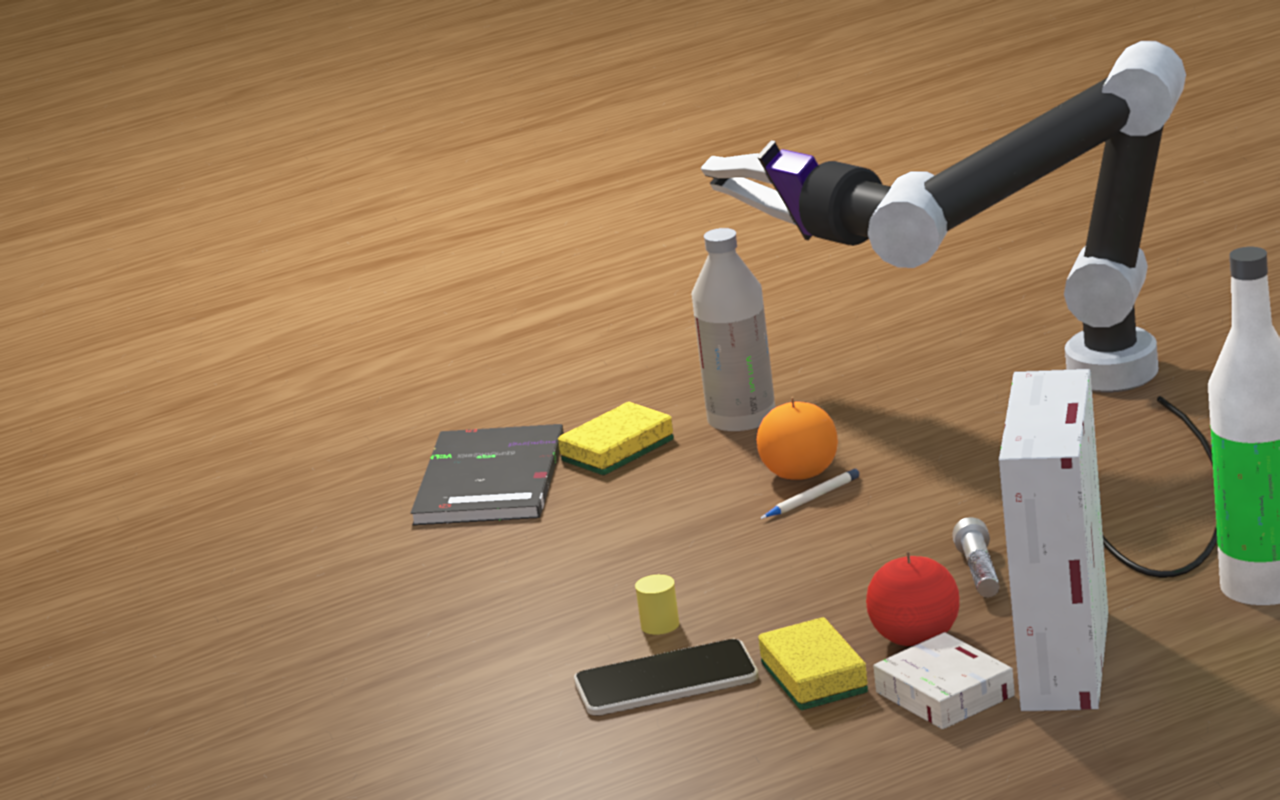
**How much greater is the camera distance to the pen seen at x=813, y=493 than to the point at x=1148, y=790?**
Along the depth axis, the pen seen at x=813, y=493 lies beyond the point at x=1148, y=790 by 52 cm.

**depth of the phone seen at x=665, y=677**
Seen from the camera, the phone seen at x=665, y=677 lies at a depth of 301 cm.

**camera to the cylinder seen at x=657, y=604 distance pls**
The picture puts the cylinder seen at x=657, y=604 at a depth of 308 cm.

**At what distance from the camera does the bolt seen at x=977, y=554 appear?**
Looking through the camera, the bolt seen at x=977, y=554 is about 311 cm away.

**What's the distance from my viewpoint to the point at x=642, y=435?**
In this image, the depth of the point at x=642, y=435 is roughly 342 cm.

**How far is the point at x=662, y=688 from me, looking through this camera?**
The z-distance from the camera to the point at x=662, y=688 is 299 cm.

